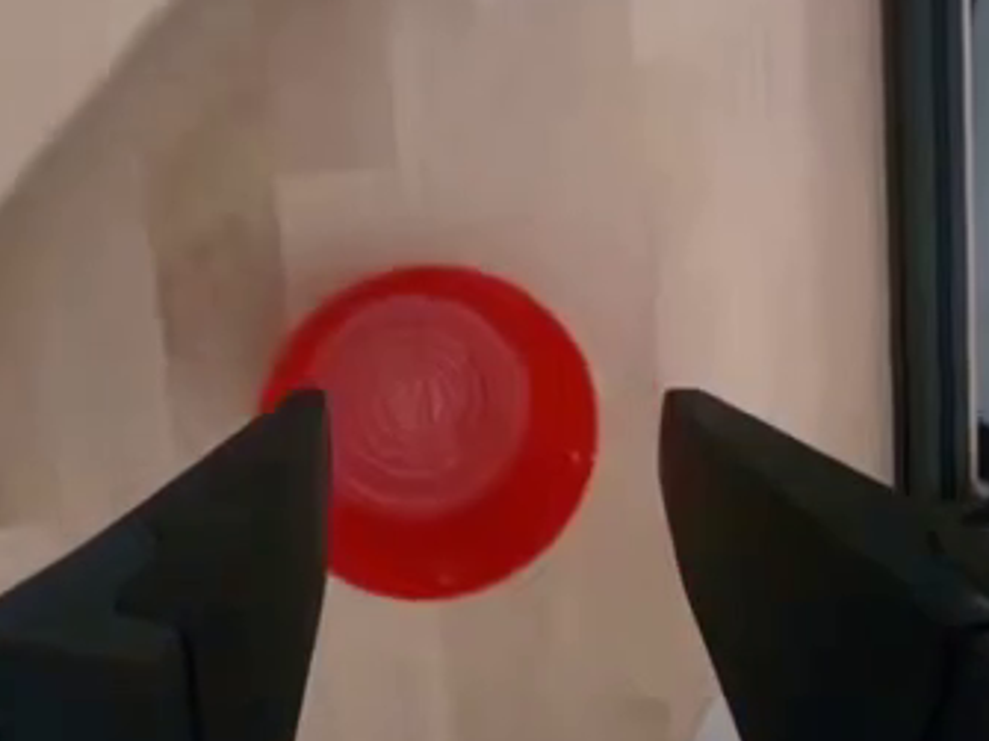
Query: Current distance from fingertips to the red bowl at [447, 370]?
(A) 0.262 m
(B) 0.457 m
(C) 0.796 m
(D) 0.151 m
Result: (A)
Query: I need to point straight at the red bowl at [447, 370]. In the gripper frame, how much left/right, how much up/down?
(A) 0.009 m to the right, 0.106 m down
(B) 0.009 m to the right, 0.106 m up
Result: (A)
